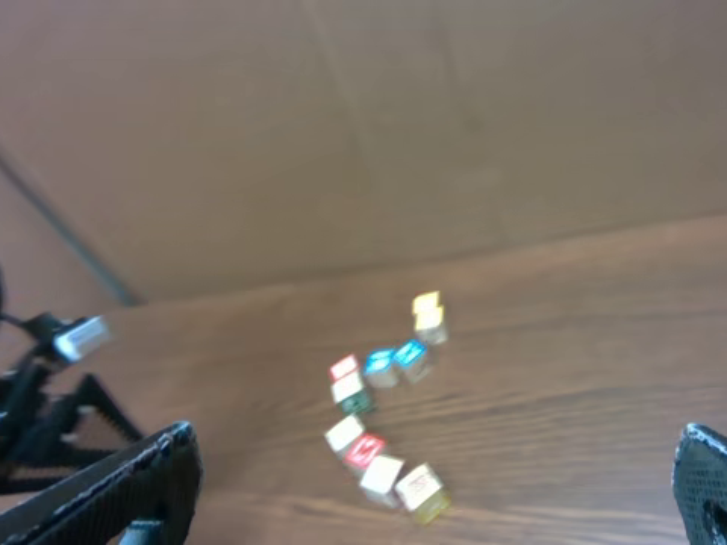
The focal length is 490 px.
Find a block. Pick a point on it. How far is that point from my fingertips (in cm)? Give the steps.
Where the fingertips would meet: at (434, 451), depth ≈ 9.5 cm
Block: at (424, 498), depth ≈ 40.9 cm
Forward = object depth - fingertip depth = 40.9 - 9.5 = 31.4 cm
Right of the fingertips ≈ -0.8 cm
Down from the fingertips ≈ 15.6 cm
Straight-line distance = √(forward² + right² + down²) = √(31.4² + (-0.8)² + 15.6²) = 35.1 cm
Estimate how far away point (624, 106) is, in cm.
54.5
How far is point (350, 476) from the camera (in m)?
0.488
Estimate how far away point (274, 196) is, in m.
0.744
